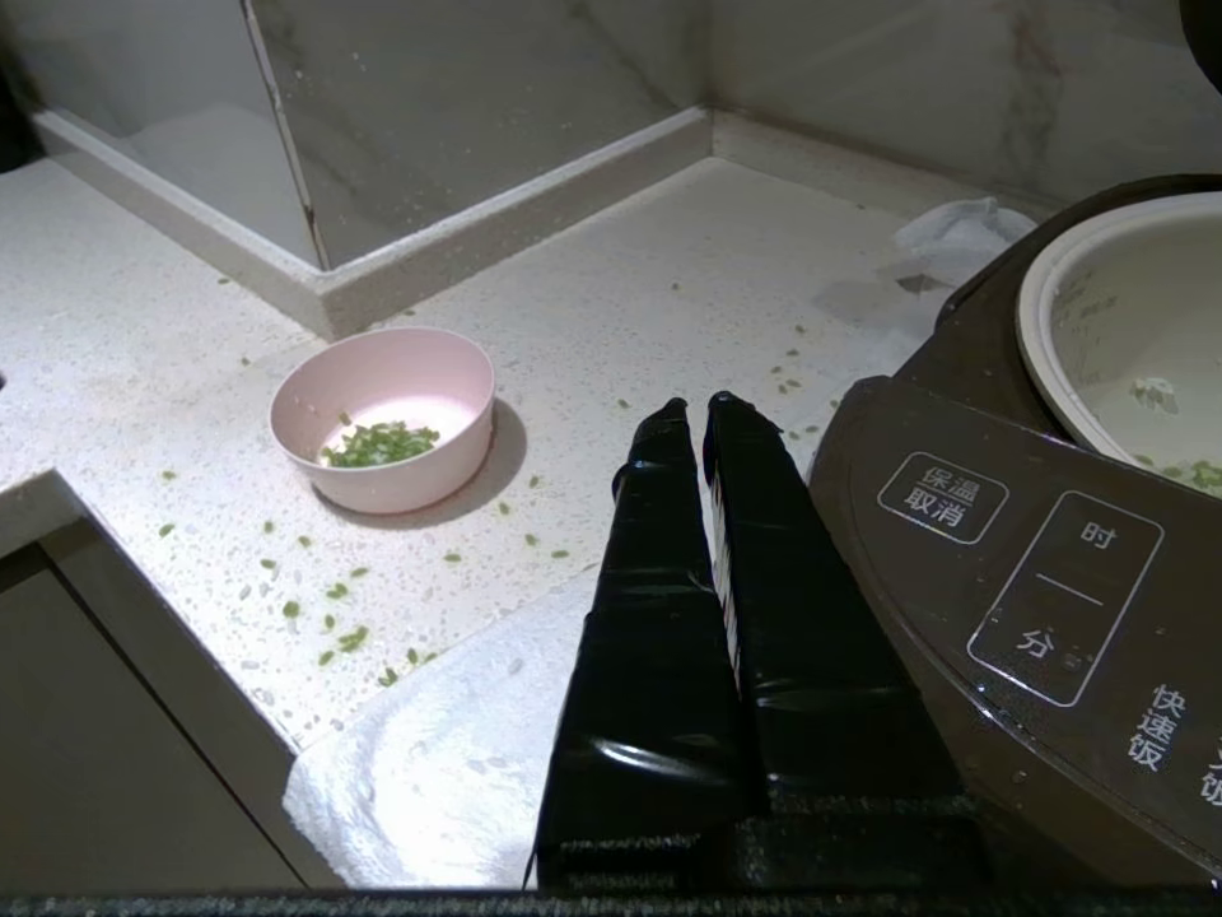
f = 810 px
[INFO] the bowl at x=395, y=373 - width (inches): 4.7
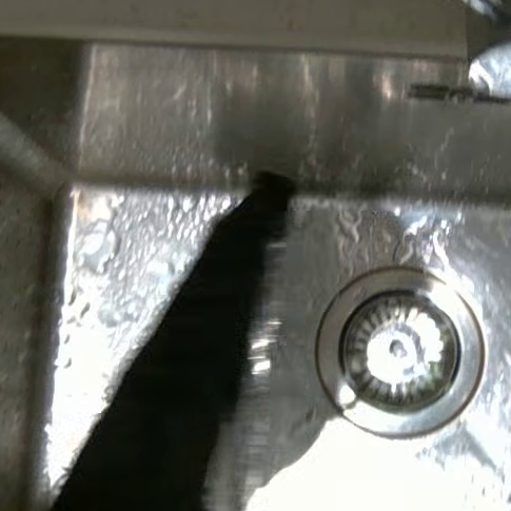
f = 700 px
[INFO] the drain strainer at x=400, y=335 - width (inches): 4.4
